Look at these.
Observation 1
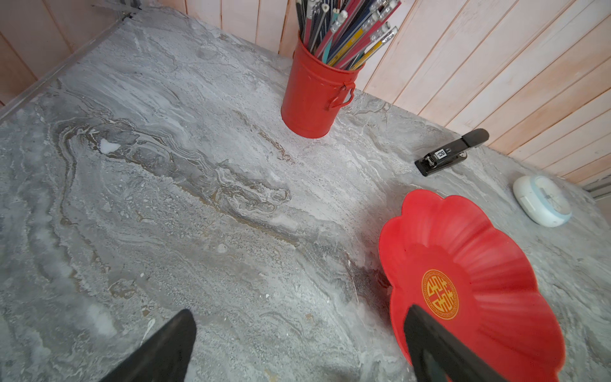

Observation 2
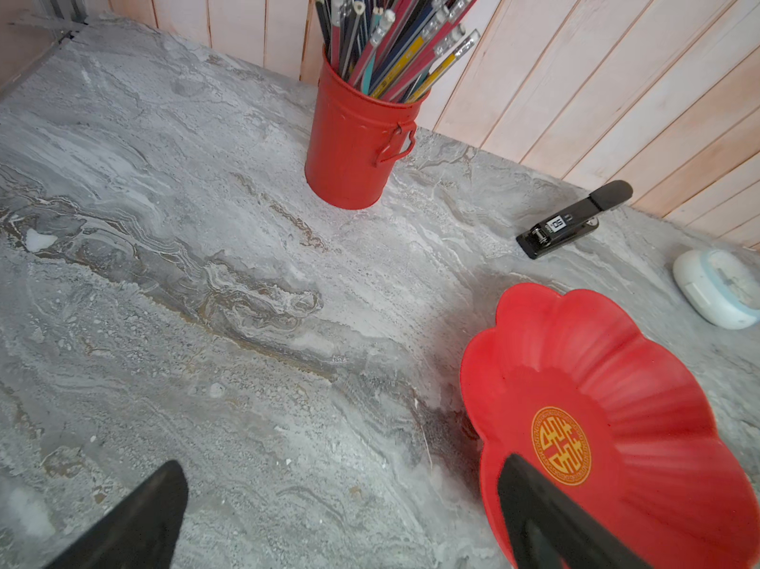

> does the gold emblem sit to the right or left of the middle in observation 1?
Right
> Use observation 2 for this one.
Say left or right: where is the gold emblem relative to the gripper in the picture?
Right
